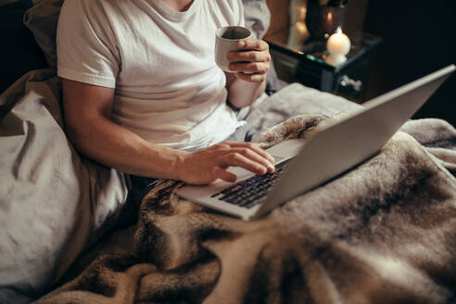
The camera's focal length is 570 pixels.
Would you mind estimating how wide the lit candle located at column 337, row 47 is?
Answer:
The real width of the lit candle located at column 337, row 47 is roughly 7.4 cm.
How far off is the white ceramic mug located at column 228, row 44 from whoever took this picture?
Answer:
In this image, the depth of the white ceramic mug located at column 228, row 44 is roughly 116.1 cm.
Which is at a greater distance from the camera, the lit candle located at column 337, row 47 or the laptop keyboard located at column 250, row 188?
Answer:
For the lit candle located at column 337, row 47 versus the laptop keyboard located at column 250, row 188, the deeper object is the lit candle.
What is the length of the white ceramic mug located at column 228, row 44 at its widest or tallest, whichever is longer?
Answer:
The actual length of the white ceramic mug located at column 228, row 44 is close to 9.2 cm.
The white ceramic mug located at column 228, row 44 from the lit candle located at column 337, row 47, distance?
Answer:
The 3D distance between the white ceramic mug located at column 228, row 44 and the lit candle located at column 337, row 47 comes to 71.7 cm.
